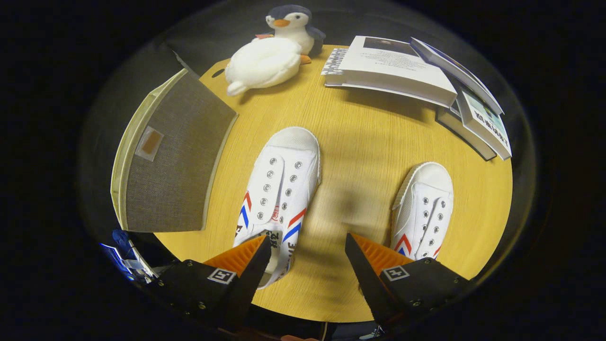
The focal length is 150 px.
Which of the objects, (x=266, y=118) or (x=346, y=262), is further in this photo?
(x=266, y=118)

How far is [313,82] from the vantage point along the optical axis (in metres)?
0.27

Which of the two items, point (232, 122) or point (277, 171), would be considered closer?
point (277, 171)

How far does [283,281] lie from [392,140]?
1.001 feet

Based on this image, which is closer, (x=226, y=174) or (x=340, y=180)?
(x=340, y=180)

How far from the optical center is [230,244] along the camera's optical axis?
0.721 feet

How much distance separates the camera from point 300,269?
189mm

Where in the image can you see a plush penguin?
(293, 31)

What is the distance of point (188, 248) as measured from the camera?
23.5 centimetres

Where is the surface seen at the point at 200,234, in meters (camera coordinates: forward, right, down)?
(0.236, -0.217, 0.134)

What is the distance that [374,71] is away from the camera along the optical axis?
0.14 m

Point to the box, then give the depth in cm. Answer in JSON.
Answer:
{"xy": [175, 156], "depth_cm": 15.8}

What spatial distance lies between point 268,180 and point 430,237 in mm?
203

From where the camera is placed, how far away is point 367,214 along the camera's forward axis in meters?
0.20

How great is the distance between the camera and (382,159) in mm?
212

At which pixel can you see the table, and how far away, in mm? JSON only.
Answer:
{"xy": [360, 142], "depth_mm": 224}

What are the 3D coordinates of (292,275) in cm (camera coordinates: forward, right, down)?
(18.7, -2.2, 16.9)

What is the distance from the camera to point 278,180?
0.556 ft

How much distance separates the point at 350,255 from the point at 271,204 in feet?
0.33

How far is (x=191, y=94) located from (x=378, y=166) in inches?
12.04
